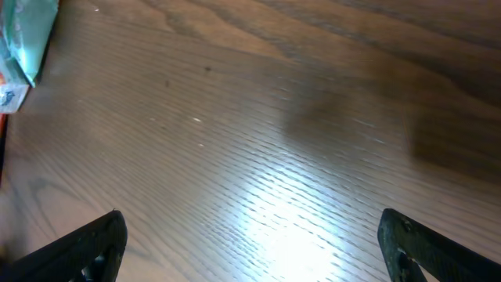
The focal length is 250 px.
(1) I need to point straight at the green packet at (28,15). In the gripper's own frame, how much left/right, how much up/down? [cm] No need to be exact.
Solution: 21 cm left and 8 cm up
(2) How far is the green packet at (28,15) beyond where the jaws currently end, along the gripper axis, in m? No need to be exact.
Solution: 0.19 m
